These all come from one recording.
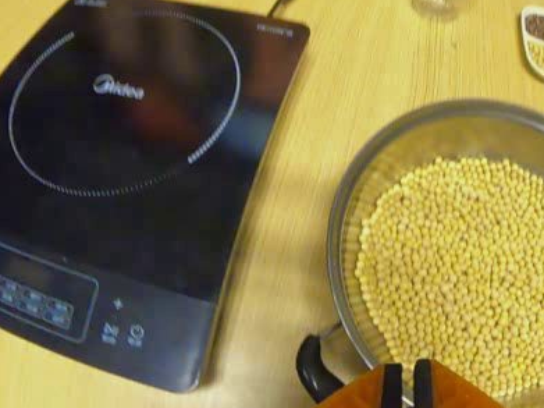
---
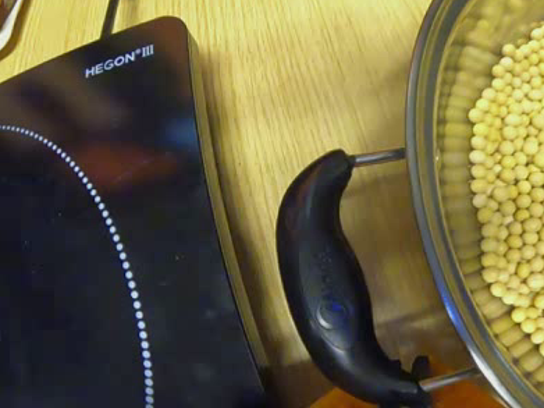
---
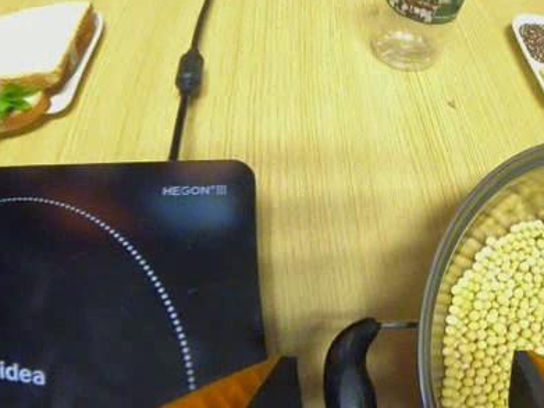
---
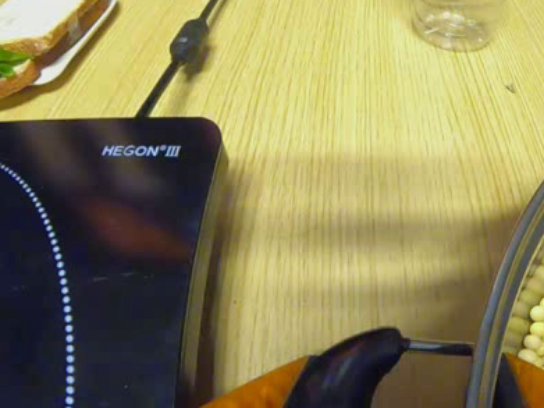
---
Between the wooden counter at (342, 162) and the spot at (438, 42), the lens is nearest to the wooden counter at (342, 162).
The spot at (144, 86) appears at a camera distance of 0.251 metres.
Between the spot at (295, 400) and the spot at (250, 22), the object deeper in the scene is the spot at (250, 22).
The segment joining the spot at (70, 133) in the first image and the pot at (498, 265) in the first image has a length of 0.305 metres.
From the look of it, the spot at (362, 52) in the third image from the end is 0.197 metres from the camera.
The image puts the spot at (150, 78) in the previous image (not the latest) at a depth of 0.316 metres.
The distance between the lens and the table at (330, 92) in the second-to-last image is 0.310 metres.
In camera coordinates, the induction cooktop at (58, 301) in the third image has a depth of 0.188 metres.
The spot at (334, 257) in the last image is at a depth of 0.175 metres.
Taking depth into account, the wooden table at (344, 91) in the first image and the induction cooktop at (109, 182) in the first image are 0.208 metres apart.
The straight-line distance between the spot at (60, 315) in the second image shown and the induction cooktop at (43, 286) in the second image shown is 0.014 metres.
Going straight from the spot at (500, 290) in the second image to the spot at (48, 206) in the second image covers 0.168 metres.
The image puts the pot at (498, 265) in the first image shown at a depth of 0.267 metres.
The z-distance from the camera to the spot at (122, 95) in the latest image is 0.249 metres.
